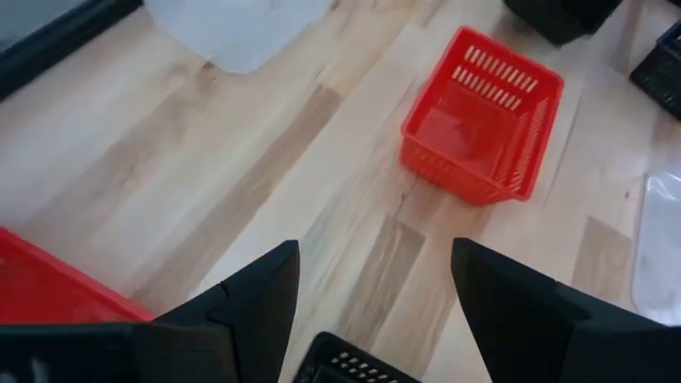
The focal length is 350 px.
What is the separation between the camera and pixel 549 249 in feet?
1.041

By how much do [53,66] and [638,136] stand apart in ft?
2.004

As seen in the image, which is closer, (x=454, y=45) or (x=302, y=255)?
(x=302, y=255)

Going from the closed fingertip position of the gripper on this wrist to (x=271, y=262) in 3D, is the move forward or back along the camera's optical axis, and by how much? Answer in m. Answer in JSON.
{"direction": "back", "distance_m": 0.022}

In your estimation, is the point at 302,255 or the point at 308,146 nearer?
the point at 302,255

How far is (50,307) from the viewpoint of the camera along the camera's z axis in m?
0.229

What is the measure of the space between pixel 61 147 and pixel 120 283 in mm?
128

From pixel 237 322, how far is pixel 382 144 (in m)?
0.286

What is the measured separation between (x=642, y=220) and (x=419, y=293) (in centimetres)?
25.7

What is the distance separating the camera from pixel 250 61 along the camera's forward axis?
0.342 m

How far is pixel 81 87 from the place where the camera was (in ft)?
0.987

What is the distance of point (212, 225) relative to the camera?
0.275 m

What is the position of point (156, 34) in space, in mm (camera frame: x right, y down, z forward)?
(-184, -158, 336)

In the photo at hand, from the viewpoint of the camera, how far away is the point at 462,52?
34.7cm

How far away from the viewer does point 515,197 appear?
0.868 feet

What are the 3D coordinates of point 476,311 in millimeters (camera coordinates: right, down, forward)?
(35, 31, 90)

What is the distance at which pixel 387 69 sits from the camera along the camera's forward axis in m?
0.371

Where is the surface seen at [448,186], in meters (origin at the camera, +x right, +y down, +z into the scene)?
(0.095, -0.007, 0.314)

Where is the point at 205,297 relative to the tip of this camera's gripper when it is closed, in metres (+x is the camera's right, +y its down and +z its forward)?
(-0.037, 0.001, -0.041)

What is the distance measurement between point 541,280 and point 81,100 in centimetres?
36.5

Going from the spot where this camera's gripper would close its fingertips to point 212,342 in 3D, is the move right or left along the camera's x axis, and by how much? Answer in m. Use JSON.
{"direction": "left", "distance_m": 0.030}

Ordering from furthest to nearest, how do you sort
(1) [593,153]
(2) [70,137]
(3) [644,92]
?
(3) [644,92], (1) [593,153], (2) [70,137]

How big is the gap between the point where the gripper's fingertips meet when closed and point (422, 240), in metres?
0.200

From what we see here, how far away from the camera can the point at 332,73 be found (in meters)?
0.356

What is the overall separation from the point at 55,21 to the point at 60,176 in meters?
0.151

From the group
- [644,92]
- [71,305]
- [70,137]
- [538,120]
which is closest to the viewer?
[71,305]

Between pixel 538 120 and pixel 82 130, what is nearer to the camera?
pixel 82 130
